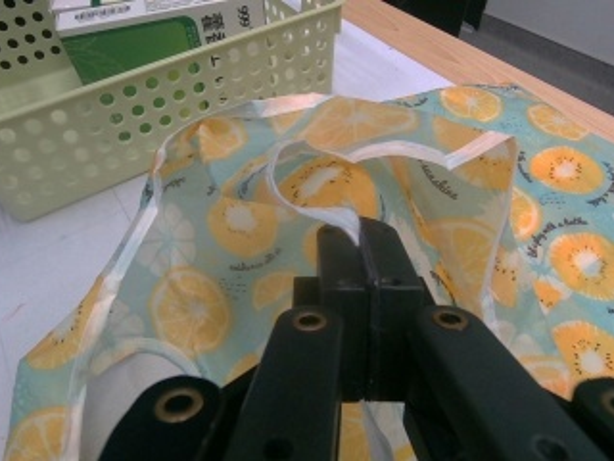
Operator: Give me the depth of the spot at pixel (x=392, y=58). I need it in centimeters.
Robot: I'd estimate 41.8cm.
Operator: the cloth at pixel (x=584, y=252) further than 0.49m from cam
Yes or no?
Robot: no
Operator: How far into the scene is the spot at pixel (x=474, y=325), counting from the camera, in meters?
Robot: It's roughly 0.071m from the lens.
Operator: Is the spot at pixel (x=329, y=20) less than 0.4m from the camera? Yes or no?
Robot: yes
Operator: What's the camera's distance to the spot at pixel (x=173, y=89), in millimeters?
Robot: The depth is 284mm.
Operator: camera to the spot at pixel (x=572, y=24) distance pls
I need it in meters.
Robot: Around 1.388m.
